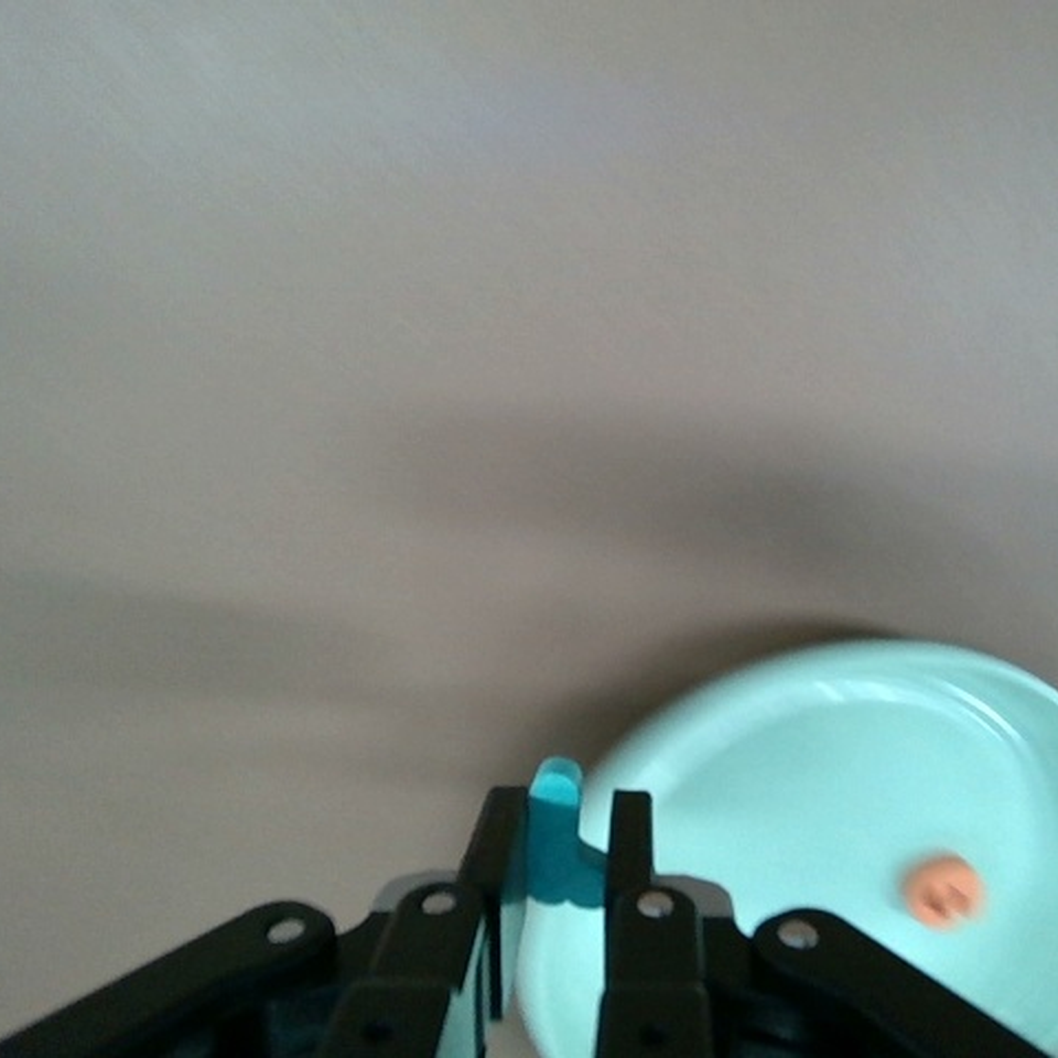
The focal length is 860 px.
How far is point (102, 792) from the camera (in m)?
0.246
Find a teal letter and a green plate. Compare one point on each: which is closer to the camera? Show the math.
Teal letter: at (558, 799), depth ≈ 15.4 cm
Green plate: at (847, 761), depth ≈ 26.8 cm
Depths: 15.4 < 26.8
Closer: teal letter
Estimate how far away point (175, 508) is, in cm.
22.4
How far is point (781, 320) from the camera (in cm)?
22.9
